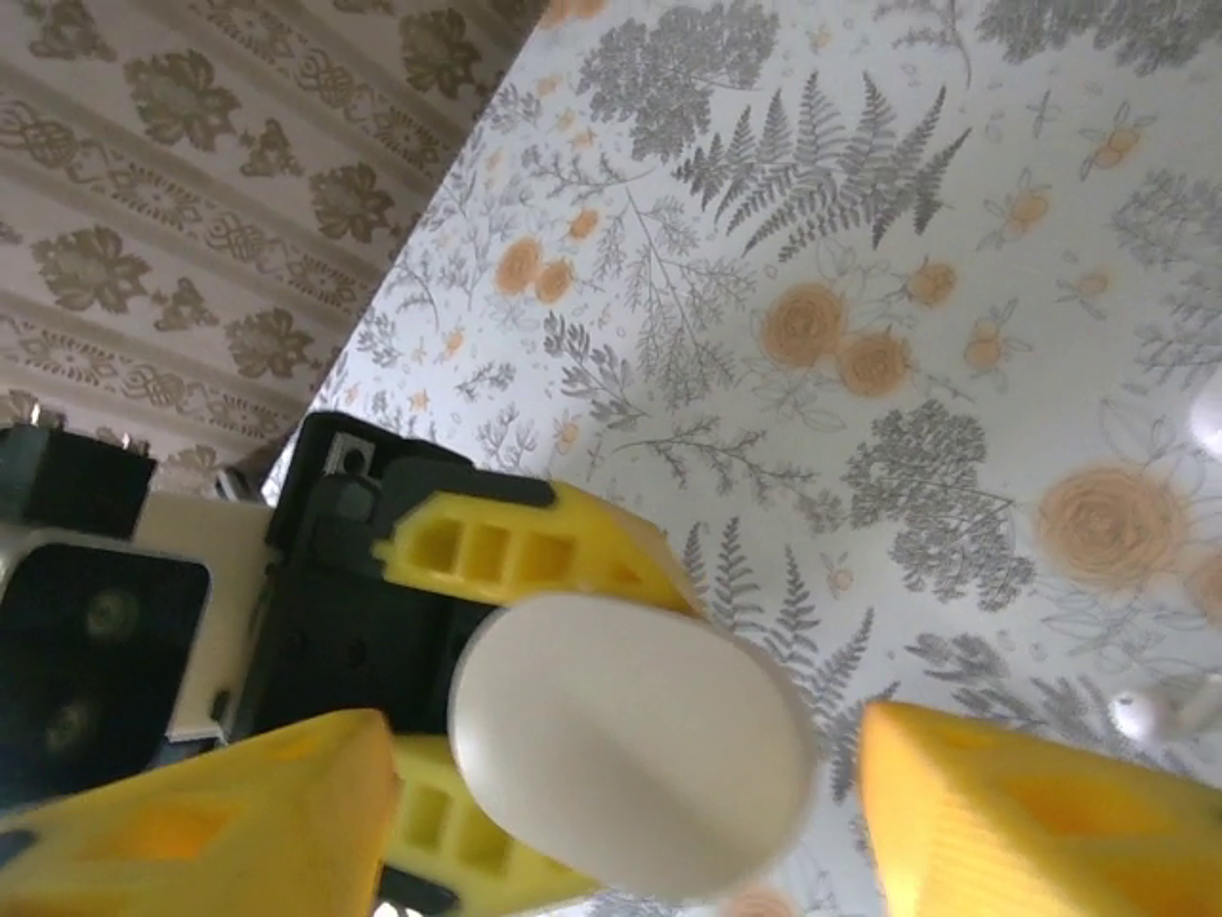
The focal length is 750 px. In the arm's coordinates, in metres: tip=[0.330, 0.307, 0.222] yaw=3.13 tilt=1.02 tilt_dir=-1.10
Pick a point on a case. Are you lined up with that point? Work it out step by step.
Case: pixel (631, 746)
Going straight down, the gripper lands at: (702, 746)
Offset right in the image ≈ -0.011 m
Offset up in the image ≈ 0.000 m
Image right, in the arm's axes = (cos(yaw), sin(yaw)) = (cos(3.13), sin(3.13)) = (-1.000, 0.012)
Image up, in the arm's axes = (-sin(yaw), cos(yaw)) = (-0.012, -1.000)
Move = offset right × image right + offset up × image up = -0.011 × (-1.000, 0.012) + 0.000 × (-0.012, -1.000) = (0.011, 0.000) m
Target = tip + move = (0.330, 0.307) + (0.011, 0.000) = (0.341, 0.307) m
Length of the move = √(0.011² + 0.000²) = 0.011 m
Lined up (within 0.02 m)? 0.011 < 0.02, so yes
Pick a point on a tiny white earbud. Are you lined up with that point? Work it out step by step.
Tiny white earbud: pixel (1156, 717)
Going straight down, the gripper lands at: (702, 746)
Offset right in the image ≈ 0.047 m
Offset up in the image ≈ 0.010 m
Image right, in the arm's axes = (cos(yaw), sin(yaw)) = (cos(3.13), sin(3.13)) = (-1.000, 0.012)
Image up, in the arm's axes = (-sin(yaw), cos(yaw)) = (-0.012, -1.000)
Move = offset right × image right + offset up × image up = 0.047 × (-1.000, 0.012) + 0.010 × (-0.012, -1.000) = (-0.047, -0.009) m
Target = tip + move = (0.330, 0.307) + (-0.047, -0.009) = (0.283, 0.298) m
Length of the move = √((-0.047)² + (-0.009)²) = 0.048 m
Lined up (within 0.02 m)? 0.048 ≥ 0.02, so no
